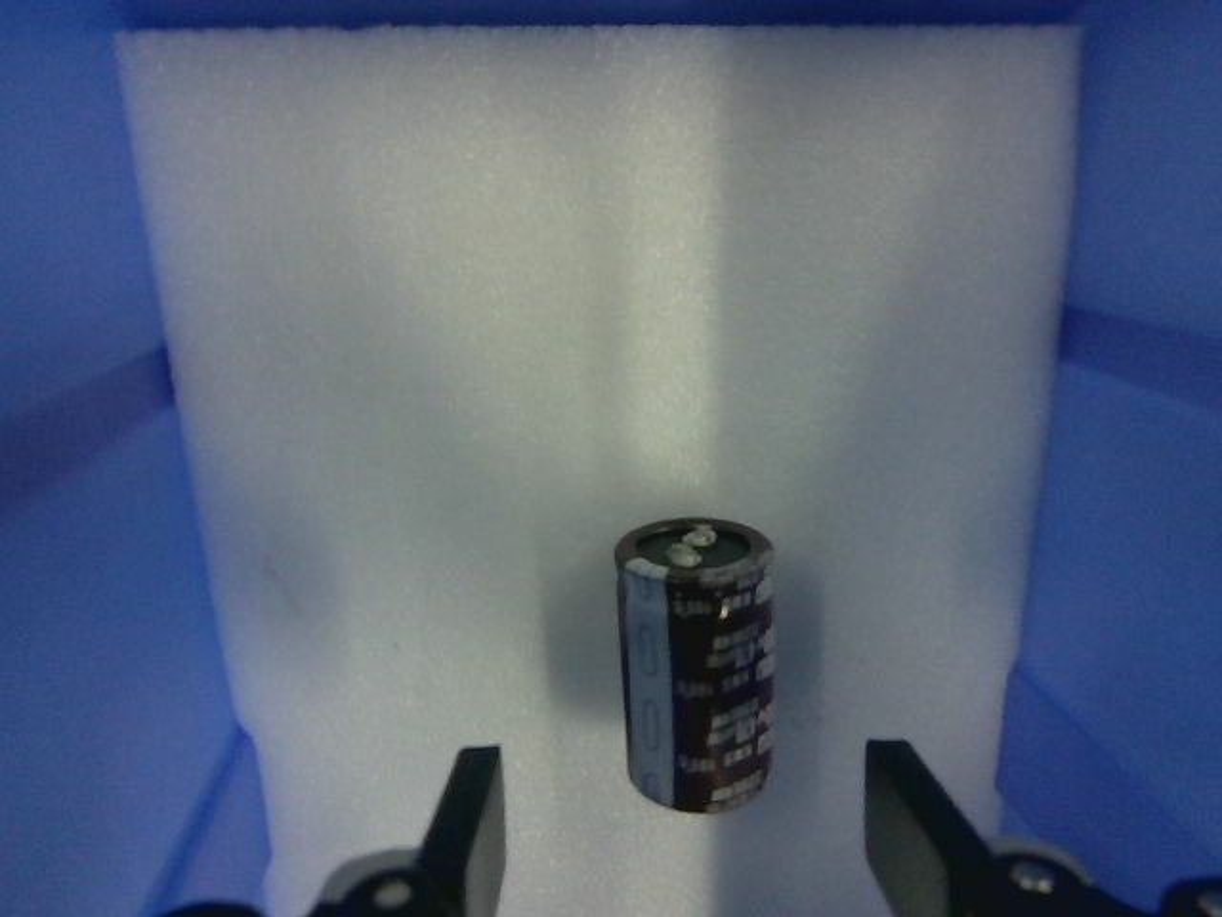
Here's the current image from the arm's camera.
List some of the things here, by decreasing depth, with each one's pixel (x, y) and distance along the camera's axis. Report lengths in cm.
black cylindrical capacitor: [697, 637]; 17.3 cm
blue plastic bin: [128, 776]; 16.0 cm

